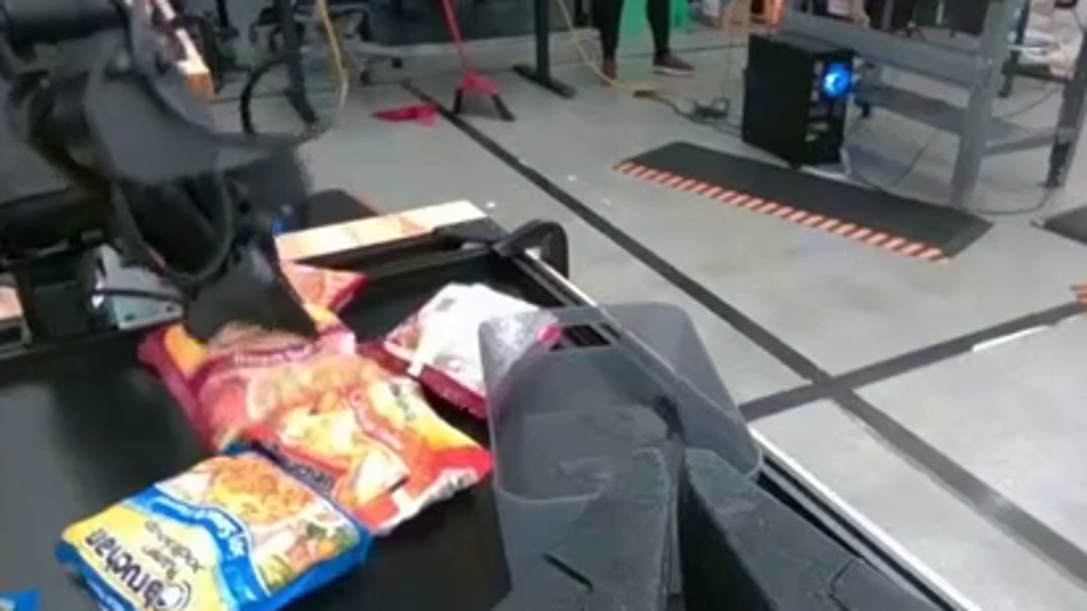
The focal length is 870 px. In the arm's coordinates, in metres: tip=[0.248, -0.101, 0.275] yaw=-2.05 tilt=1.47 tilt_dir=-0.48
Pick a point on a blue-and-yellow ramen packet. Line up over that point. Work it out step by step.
Blue-and-yellow ramen packet: pixel (226, 540)
Going straight down, the gripper lands: below the picture
Gap right in the picture: about -0.210 m
Gap up in the picture: about 0.274 m
Picture right, in the arm's axes = (cos(yaw), sin(yaw)) = (cos(-2.05), sin(-2.05)) = (-0.461, -0.887)
Picture up, in the arm's axes = (-sin(yaw), cos(yaw)) = (0.887, -0.461)
Move = gap right * picture right + gap up * picture up = -0.210 * (-0.461, -0.887) + 0.274 * (0.887, -0.461) = (0.340, 0.060) m
New position = tip + move = (0.248, -0.101) + (0.340, 0.060) = (0.588, -0.041) m
Length of the move = sqrt(0.340^2 + 0.060^2) = 0.345 m
Lined up before the move (within 0.02 m)? 0.345 >= 0.02, so no
